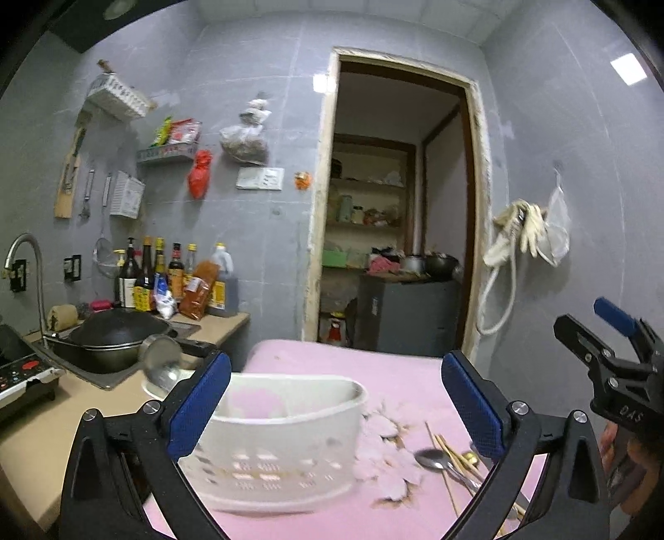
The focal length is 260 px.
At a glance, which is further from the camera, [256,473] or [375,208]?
[375,208]

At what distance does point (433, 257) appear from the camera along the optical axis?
1.427m

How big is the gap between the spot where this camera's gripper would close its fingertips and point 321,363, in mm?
406

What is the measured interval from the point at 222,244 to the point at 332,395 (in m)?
0.815

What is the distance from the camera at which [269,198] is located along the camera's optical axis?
0.880 metres

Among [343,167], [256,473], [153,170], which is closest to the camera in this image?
[256,473]

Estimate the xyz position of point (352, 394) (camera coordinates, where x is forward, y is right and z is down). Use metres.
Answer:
(0.210, 0.017, 0.101)

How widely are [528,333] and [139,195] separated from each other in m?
1.582

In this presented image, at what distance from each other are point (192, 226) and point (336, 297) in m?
1.484

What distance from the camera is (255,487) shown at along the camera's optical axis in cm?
15.0

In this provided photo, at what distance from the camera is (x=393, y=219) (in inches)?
87.40

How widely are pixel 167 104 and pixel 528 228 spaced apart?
1.605 metres

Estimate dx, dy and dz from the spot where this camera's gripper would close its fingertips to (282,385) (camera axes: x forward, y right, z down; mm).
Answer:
(91, -47, 63)

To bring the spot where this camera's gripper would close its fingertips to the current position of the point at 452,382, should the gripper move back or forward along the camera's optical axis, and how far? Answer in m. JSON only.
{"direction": "back", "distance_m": 0.036}

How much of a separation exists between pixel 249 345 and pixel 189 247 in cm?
43.9

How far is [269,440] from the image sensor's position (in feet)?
0.487

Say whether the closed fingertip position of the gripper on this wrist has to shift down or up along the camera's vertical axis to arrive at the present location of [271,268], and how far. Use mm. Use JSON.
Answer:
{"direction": "up", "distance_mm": 78}

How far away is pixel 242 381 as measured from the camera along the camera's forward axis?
215 mm

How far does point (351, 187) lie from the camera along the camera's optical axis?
219.9 cm

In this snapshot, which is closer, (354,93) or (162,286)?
(162,286)

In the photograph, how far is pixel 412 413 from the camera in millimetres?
355

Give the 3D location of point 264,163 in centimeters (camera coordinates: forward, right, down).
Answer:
(86.1, -25.8, -43.6)

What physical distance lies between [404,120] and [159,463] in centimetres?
235.2

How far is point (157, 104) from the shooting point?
71.9 centimetres

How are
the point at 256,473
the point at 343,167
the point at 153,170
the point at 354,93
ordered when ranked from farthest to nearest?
the point at 343,167 > the point at 354,93 > the point at 153,170 > the point at 256,473

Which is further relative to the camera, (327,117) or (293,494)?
(327,117)

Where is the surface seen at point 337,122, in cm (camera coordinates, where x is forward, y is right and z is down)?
(198.3, 3.8, -142.2)
